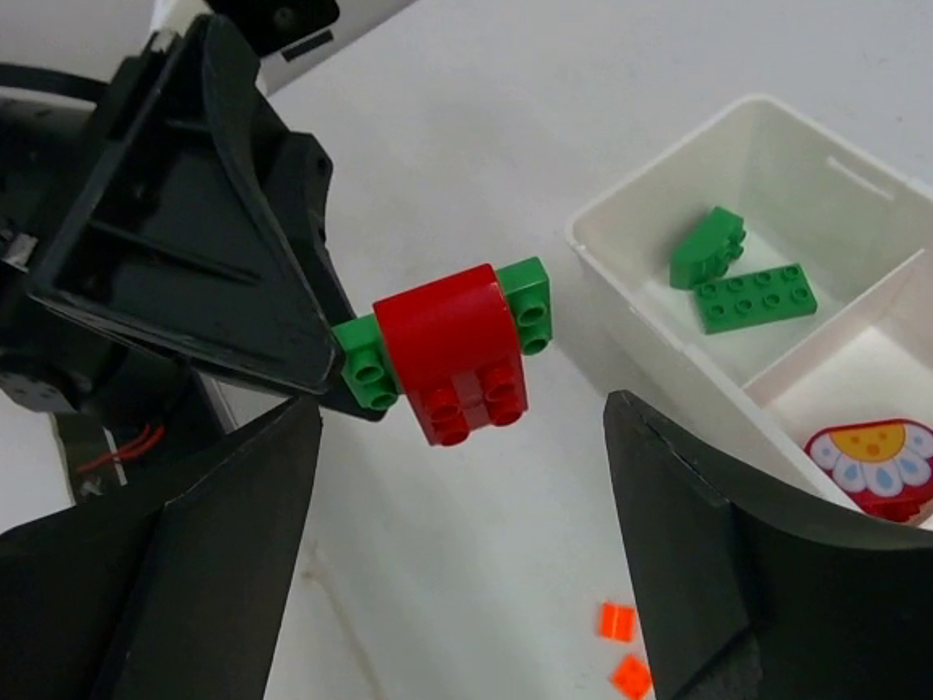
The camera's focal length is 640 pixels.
<question>A card covers exactly one half of the image, left or right. Which half must it be if the green lego near (773, 295) is showing?</question>
<answer>left</answer>
<question>When the small orange plastic brick near (633, 676) and the green lego near (773, 295) are slid together sideways, which edge of the green lego near (773, 295) makes contact, left or right?</question>
<answer>left</answer>
<question>Reading the photo row by row from the top, which of the green brick near (524, 280) or the small orange plastic brick near (633, 676) would you reach first?</question>
<answer>the green brick</answer>
<question>If the camera may only move in a straight line, which of the green lego near (773, 295) or the green brick near (524, 280) is the shorter trip to bump?</question>
<answer>the green brick</answer>
<question>Turning the picture 90 degrees anticlockwise into portrait, which half would hold the small orange plastic brick near (633, 676), the bottom or top?</question>
<answer>top</answer>
<question>If this photo were flipped upside down, would the green lego near (773, 295) appear above the small orange plastic brick near (633, 676)?</question>
<answer>no</answer>
